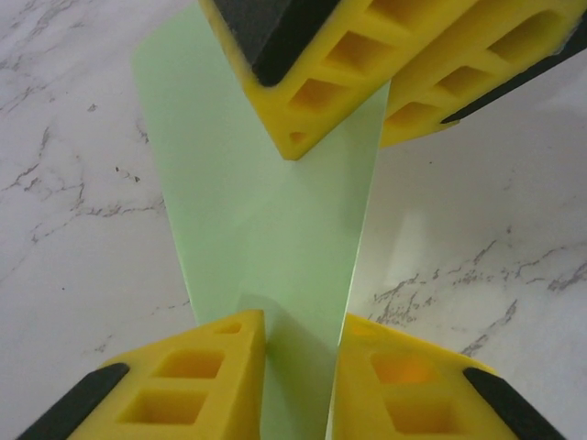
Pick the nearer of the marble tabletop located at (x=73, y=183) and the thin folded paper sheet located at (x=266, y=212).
The thin folded paper sheet.
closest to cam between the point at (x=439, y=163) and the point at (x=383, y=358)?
The point at (x=383, y=358).
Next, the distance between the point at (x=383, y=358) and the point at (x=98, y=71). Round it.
7 inches.
